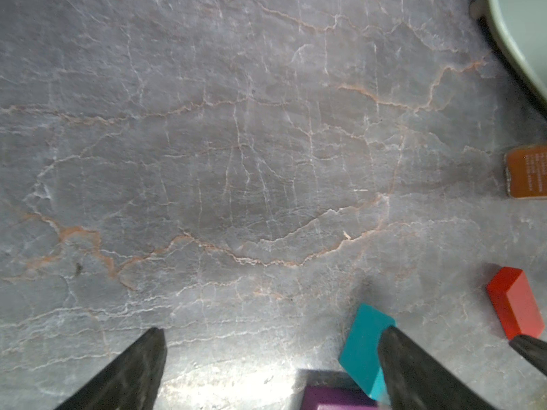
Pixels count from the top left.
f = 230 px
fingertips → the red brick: 217 millimeters.
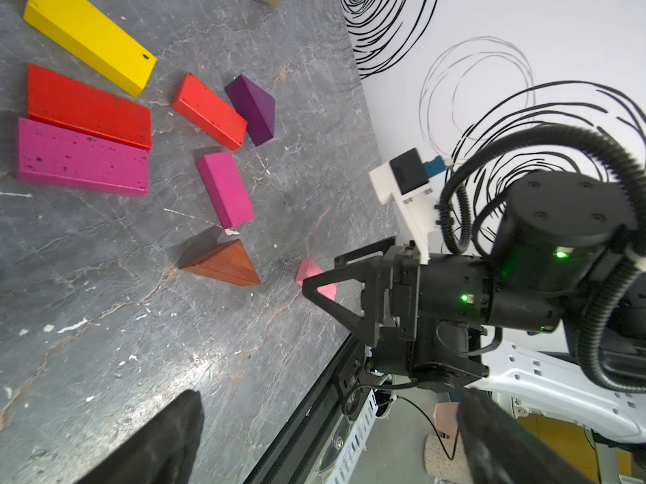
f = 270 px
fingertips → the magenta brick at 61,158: 189 millimeters.
